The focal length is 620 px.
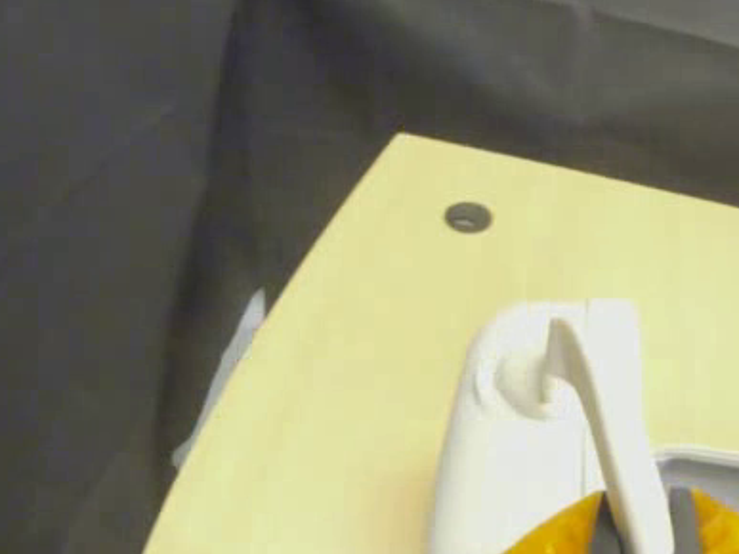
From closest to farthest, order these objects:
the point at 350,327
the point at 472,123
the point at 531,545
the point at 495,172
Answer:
the point at 531,545
the point at 350,327
the point at 495,172
the point at 472,123

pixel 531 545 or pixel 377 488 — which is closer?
pixel 531 545

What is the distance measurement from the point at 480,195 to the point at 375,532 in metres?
0.502

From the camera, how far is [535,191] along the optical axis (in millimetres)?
786

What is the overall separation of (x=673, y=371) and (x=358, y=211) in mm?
442

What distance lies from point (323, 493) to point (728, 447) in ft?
1.228

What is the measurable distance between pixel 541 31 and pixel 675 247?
0.497 meters

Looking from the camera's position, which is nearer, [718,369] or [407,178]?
[718,369]

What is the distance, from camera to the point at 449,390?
1.867ft

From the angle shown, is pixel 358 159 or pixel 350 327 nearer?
pixel 350 327

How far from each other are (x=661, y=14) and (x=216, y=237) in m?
1.077

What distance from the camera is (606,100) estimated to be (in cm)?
92.1

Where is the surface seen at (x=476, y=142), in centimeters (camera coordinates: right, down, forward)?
(19.0, -28.0, 108.1)

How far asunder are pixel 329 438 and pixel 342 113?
0.840m

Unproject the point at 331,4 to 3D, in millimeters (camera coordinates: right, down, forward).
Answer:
(-119, -568, 1067)

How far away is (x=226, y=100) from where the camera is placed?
4.112 ft

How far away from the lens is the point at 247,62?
4.032 ft

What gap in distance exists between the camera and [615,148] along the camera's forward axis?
96.1cm

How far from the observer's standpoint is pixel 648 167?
3.117ft

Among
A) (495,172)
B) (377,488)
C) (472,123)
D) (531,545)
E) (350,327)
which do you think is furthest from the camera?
(472,123)

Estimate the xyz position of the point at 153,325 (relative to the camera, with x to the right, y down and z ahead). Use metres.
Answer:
(-0.470, 0.117, 1.221)

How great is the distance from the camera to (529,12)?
89.8cm

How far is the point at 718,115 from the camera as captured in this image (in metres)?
0.837
